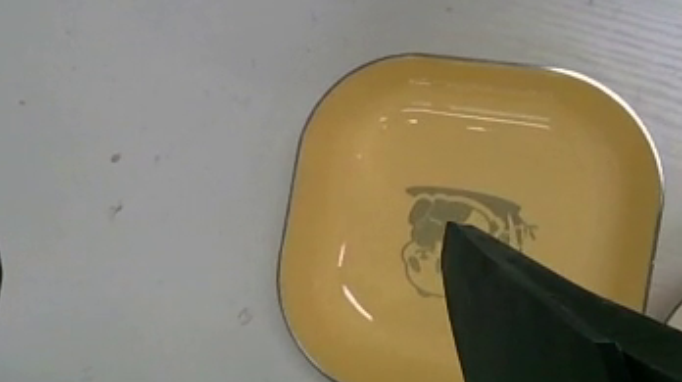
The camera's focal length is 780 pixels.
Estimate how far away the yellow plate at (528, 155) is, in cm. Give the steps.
True size ≈ 15.2 cm
Opposite edges: (289, 207), (650, 269)
Size in pixels = √((650 − 289)² + (269 − 207)²) = 366 px
Distance = focal length × true size / size in pixels = 780 × 15.2 / 366 = 32.4 cm
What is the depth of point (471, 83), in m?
0.330
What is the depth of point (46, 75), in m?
0.431
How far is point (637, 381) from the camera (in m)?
0.077
